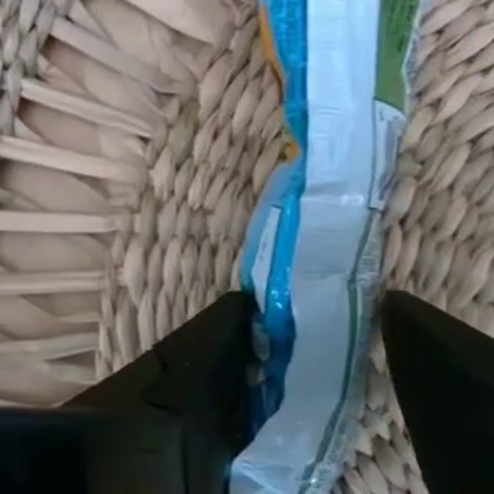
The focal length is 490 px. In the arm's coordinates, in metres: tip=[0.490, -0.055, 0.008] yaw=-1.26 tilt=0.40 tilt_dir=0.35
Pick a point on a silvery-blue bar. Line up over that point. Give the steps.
Silvery-blue bar: at (322, 180)
Where the gripper would land: (303, 314)
Offset right in the picture ≈ 0.001 m
Offset up in the picture ≈ 0.027 m
Picture right, in the arm's axes = (cos(yaw), sin(yaw)) = (cos(-1.26), sin(-1.26)) = (0.306, -0.952)
Picture up, in the arm's axes = (-sin(yaw), cos(yaw)) = (0.952, 0.306)
Move = offset right × picture right + offset up × picture up = 0.001 × (0.306, -0.952) + 0.027 × (0.952, 0.306) = (0.026, 0.007) m
Target = tip + move = (0.490, -0.055) + (0.026, 0.007) = (0.516, -0.048) m
Distance to move = √(0.026² + 0.007²) = 0.027 m
Lined up before moving (within 0.02 m)? 0.027 ≥ 0.02, so no
